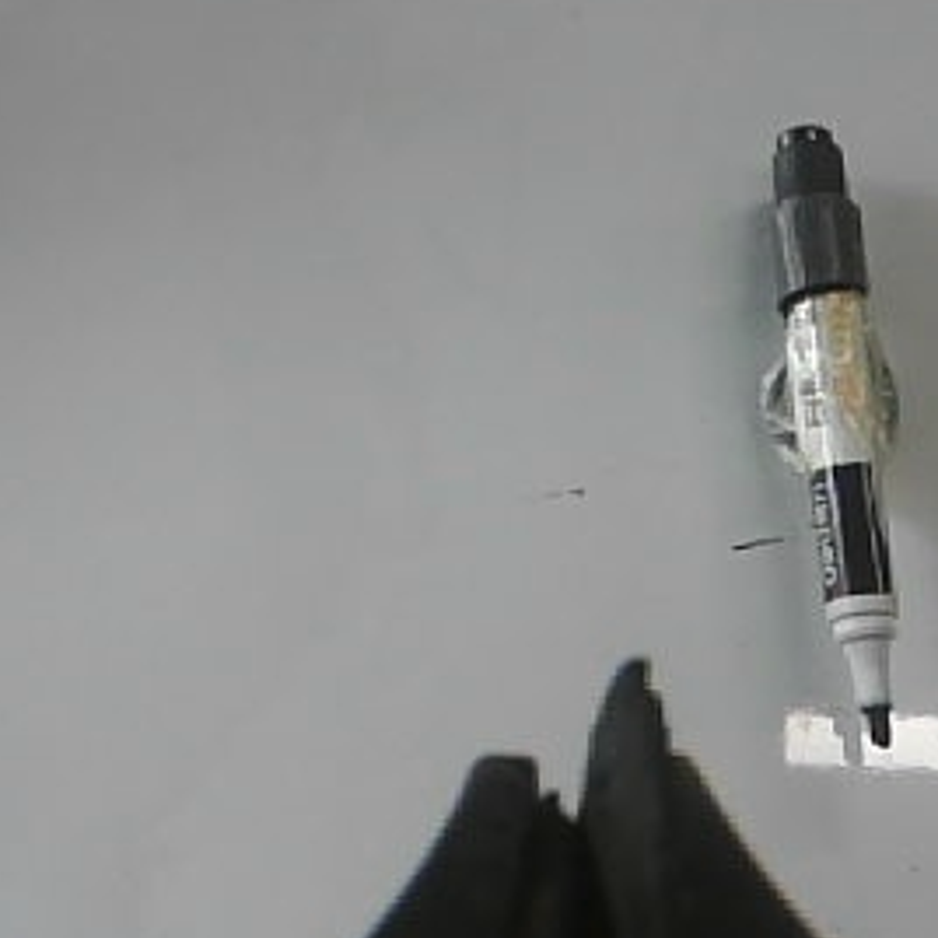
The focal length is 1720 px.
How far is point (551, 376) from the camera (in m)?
0.394
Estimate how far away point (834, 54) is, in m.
0.410
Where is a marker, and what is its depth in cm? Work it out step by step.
Location: (834, 362)
Opposite edges: (805, 126), (883, 744)
Apparent size = √((883 - 805)² + (744 - 126)²) = 623 px
True size ≈ 13.6 cm
Distance = focal length · true size / apparent size = 1720 · 13.6 / 623 = 37.5 cm
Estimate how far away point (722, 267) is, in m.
0.399
